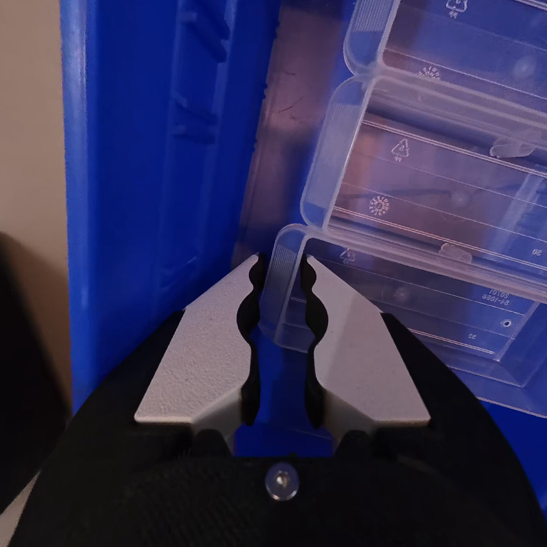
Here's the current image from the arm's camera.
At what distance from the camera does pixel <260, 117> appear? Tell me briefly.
The camera is separated from pixel <260, 117> by 5.5 inches.
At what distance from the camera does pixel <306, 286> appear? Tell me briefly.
The camera is separated from pixel <306, 286> by 4.7 inches.
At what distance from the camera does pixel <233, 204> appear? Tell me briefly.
The camera is separated from pixel <233, 204> by 5.3 inches.
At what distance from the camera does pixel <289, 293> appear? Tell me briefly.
The camera is separated from pixel <289, 293> by 5.1 inches.
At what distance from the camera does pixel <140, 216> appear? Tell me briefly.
The camera is separated from pixel <140, 216> by 2.8 inches.
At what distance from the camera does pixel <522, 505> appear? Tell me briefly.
The camera is separated from pixel <522, 505> by 1.9 inches.
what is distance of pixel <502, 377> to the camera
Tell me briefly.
In this image, the depth of pixel <502, 377> is roughly 6.1 inches.
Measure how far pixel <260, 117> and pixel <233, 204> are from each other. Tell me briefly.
Between pixel <260, 117> and pixel <233, 204>, the distance is 1.7 inches.
